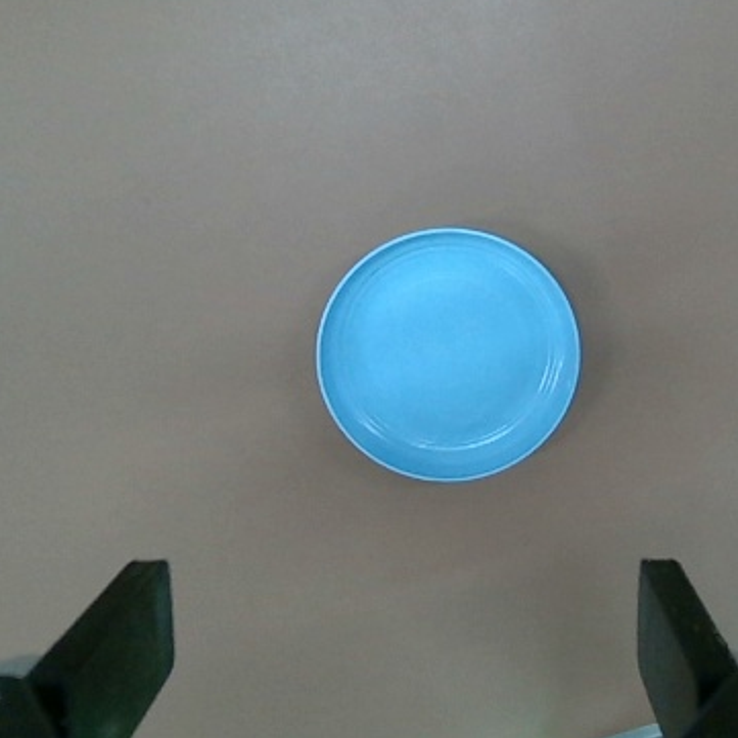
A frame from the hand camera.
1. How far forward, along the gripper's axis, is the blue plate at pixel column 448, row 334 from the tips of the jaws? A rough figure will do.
45cm
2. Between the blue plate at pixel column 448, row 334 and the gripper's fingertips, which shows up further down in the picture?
the gripper's fingertips
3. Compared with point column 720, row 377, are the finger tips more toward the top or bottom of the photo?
bottom
